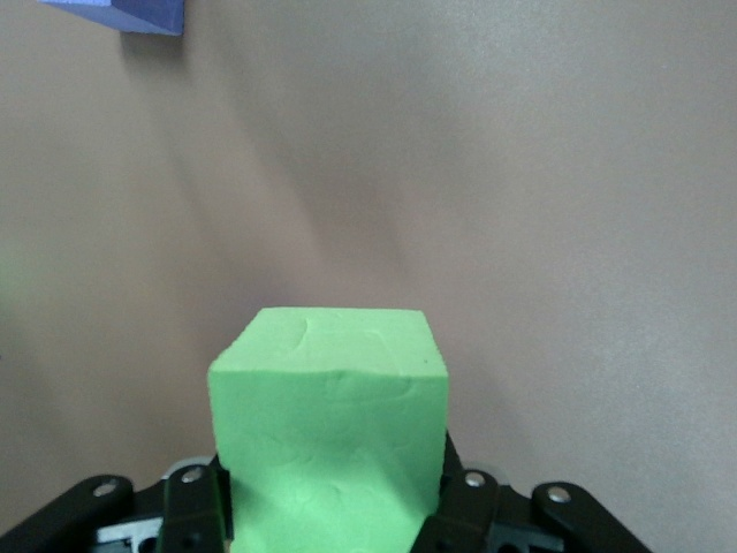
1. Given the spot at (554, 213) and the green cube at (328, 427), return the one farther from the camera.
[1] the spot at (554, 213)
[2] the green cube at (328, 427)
[1] the spot at (554, 213)
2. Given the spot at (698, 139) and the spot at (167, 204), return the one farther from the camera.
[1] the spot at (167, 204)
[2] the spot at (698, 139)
[1] the spot at (167, 204)
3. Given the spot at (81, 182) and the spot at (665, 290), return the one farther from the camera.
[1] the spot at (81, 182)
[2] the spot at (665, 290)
[1] the spot at (81, 182)
